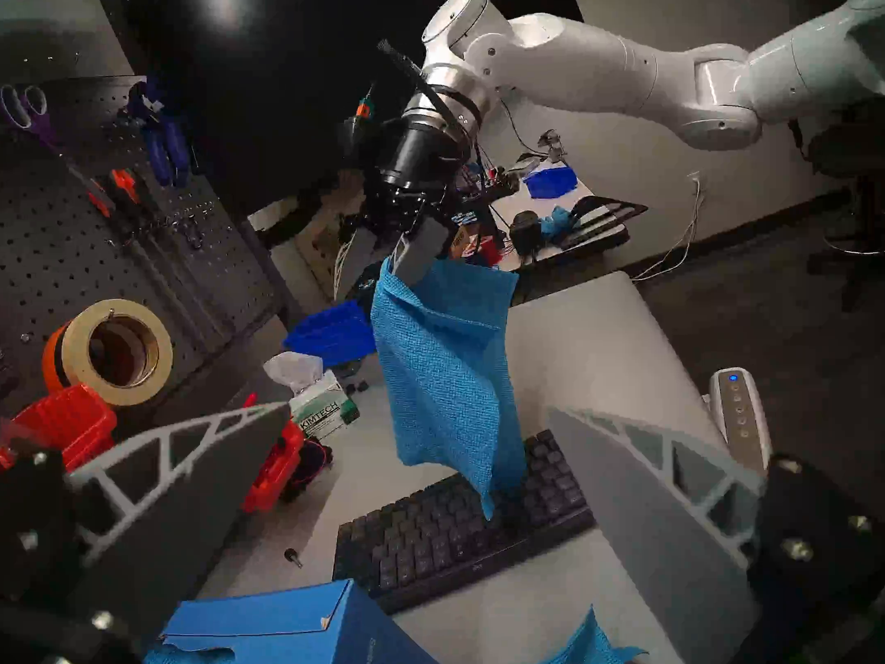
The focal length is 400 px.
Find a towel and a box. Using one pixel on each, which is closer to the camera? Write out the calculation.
Towel: pixel (439, 329), depth ≈ 31.4 cm
Box: pixel (323, 408), depth ≈ 68.6 cm
Comparison: 31.4 < 68.6
Closer to the camera: towel
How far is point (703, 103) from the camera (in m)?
0.401
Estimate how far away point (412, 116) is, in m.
0.348
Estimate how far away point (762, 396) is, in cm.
129.4
